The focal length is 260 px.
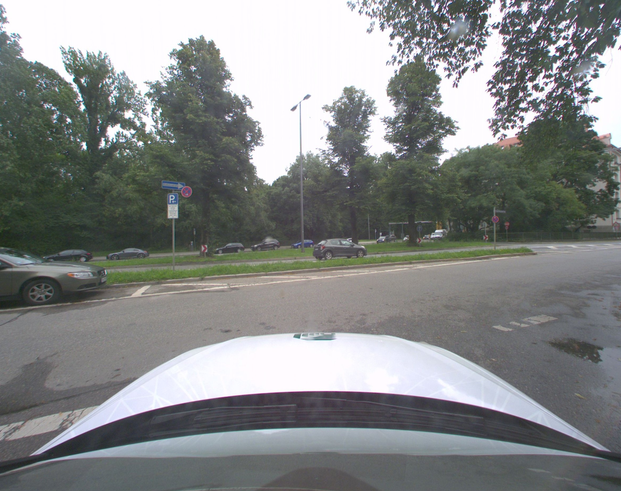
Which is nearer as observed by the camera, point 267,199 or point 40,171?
point 40,171

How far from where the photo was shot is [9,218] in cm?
3053

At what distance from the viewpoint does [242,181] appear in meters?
19.2

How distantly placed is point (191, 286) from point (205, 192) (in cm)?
1220

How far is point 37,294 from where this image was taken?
631cm

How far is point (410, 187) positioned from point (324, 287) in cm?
2074

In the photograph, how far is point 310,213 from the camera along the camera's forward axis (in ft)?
162

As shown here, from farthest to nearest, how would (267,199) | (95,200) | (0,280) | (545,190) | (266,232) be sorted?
(266,232) > (267,199) > (95,200) > (545,190) > (0,280)

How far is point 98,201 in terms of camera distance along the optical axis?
38.7 m

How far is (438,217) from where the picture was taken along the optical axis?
1215 inches

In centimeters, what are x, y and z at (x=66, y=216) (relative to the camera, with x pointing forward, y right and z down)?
(3454, -3289, -390)

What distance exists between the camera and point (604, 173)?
1678 inches

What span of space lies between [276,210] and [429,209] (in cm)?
3218

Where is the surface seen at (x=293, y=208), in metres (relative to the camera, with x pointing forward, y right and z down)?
(59.37, -3.94, -8.46)

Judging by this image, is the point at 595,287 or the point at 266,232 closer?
the point at 595,287

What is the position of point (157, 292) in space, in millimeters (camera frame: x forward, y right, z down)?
(7476, -4414, 1327)

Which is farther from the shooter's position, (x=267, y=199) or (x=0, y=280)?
(x=267, y=199)

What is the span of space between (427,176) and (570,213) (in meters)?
28.6

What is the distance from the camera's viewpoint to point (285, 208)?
177 feet

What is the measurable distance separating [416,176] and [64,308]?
25.0 metres

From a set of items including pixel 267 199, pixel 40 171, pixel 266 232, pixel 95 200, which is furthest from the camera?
pixel 266 232

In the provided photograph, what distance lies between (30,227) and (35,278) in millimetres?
36261

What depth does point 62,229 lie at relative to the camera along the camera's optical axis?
41952 millimetres
